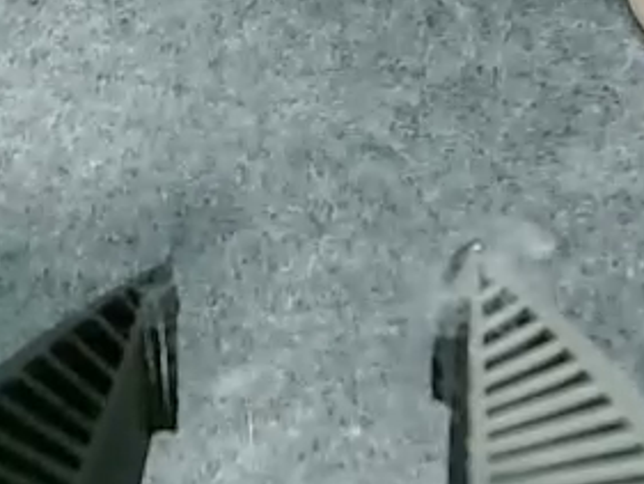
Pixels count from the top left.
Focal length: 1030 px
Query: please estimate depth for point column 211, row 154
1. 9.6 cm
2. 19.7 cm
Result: 2
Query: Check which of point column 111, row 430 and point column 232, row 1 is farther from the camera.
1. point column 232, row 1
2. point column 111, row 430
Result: 1
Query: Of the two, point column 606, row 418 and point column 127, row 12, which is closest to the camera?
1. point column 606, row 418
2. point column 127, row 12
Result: 1
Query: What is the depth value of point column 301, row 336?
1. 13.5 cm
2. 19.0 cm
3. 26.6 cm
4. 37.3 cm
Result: 2
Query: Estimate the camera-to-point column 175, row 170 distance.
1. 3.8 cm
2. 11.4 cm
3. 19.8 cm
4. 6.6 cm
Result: 3
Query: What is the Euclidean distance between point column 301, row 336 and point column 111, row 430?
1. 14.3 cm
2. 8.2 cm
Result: 2
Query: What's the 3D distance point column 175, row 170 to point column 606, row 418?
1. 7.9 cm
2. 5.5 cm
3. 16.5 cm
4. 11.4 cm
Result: 4
